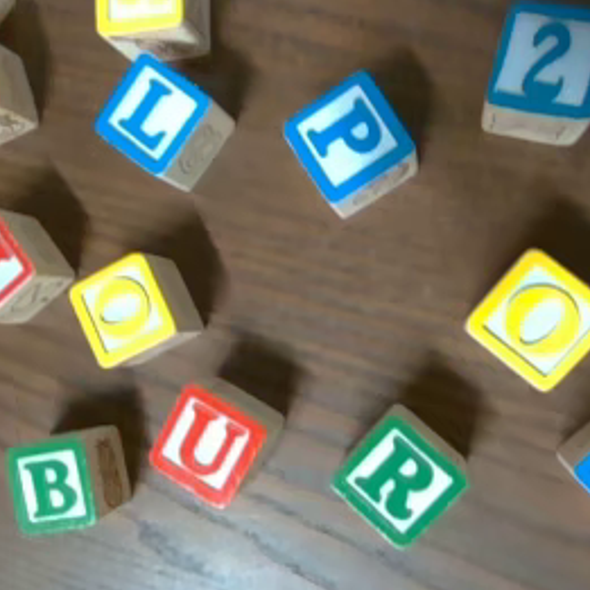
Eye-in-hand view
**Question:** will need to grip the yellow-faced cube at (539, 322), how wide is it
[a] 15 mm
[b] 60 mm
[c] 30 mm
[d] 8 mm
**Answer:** c

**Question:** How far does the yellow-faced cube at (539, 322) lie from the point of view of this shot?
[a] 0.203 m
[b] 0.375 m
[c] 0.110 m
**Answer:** a

